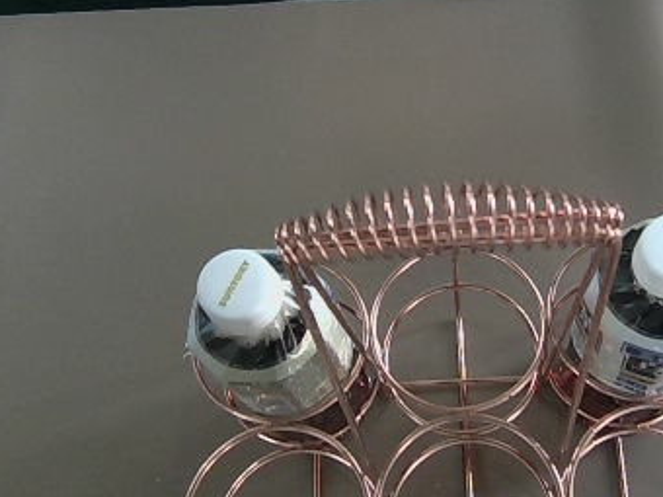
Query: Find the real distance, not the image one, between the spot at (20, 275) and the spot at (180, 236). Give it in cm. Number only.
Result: 10.4
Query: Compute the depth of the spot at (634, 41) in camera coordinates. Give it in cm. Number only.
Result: 62.0
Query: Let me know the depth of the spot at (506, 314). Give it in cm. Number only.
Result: 55.6
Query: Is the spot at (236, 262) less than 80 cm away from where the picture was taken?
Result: yes
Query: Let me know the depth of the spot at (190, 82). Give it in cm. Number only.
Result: 65.8
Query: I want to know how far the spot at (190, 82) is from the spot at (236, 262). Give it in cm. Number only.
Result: 33.6
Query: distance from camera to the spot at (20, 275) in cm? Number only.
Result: 61.3
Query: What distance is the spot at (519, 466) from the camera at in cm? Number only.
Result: 51.7
